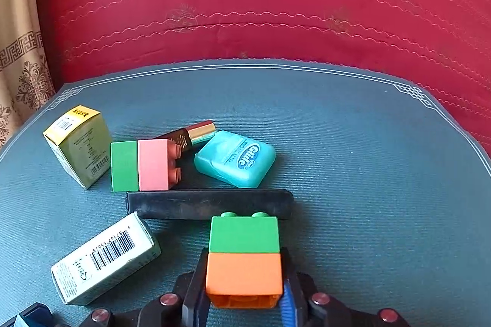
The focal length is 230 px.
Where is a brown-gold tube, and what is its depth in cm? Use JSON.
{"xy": [195, 134], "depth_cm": 17.1}
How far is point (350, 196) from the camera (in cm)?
15.4
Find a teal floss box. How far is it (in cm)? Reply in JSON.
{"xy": [235, 159], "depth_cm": 15.4}
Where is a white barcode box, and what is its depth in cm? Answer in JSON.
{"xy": [106, 259], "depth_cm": 10.1}
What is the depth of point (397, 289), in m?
0.108
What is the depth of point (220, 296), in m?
0.093
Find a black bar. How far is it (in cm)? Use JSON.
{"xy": [210, 204], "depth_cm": 12.3}
